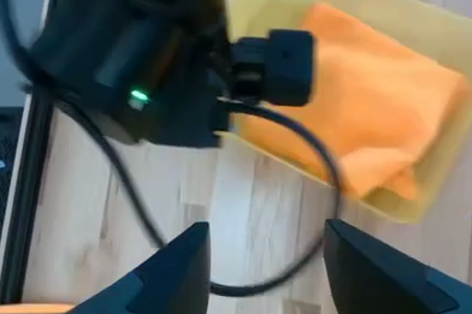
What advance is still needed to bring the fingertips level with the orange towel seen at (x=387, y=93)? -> It's 28.4 cm.
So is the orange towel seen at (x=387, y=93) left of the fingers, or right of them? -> Going by the photo, right.
